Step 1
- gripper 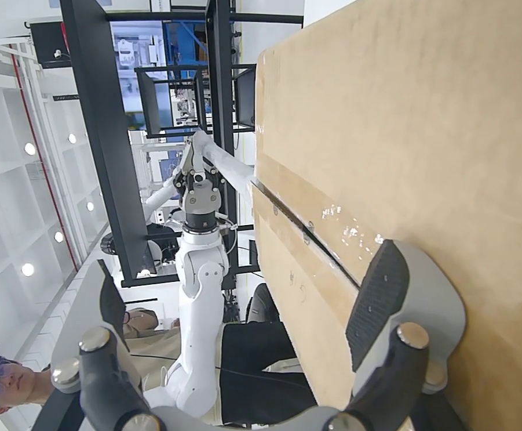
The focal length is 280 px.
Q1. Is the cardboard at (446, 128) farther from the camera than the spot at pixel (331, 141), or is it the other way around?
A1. The spot at pixel (331, 141)

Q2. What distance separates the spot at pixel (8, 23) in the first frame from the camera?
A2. 295 cm

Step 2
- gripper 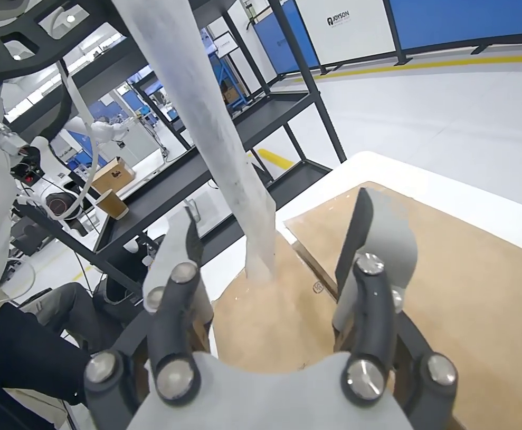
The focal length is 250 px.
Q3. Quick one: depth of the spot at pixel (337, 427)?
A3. 5 cm

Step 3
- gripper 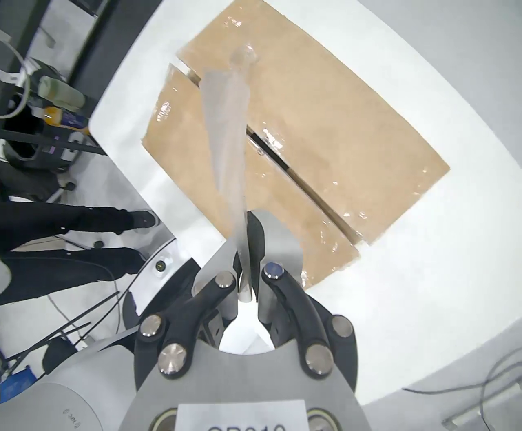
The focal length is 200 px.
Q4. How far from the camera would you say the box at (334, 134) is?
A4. 21 cm

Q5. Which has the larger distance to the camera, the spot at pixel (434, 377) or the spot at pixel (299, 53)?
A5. The spot at pixel (434, 377)

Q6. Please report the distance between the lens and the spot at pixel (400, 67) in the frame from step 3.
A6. 31 cm

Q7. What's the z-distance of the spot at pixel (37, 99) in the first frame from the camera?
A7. 443 cm

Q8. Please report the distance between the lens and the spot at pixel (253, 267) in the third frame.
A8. 11 cm

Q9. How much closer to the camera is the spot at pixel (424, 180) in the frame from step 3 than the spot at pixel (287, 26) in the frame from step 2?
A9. 44 cm

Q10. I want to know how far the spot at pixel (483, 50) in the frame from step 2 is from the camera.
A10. 188 cm

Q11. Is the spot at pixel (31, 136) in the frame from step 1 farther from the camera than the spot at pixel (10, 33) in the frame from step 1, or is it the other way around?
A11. The spot at pixel (31, 136) in the frame from step 1

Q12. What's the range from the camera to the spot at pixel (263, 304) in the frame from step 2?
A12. 25 cm

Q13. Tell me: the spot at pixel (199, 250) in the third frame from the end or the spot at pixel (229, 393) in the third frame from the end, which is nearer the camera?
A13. The spot at pixel (199, 250) in the third frame from the end

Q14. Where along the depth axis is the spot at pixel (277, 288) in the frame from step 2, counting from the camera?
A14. 25 cm

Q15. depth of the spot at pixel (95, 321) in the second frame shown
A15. 140 cm

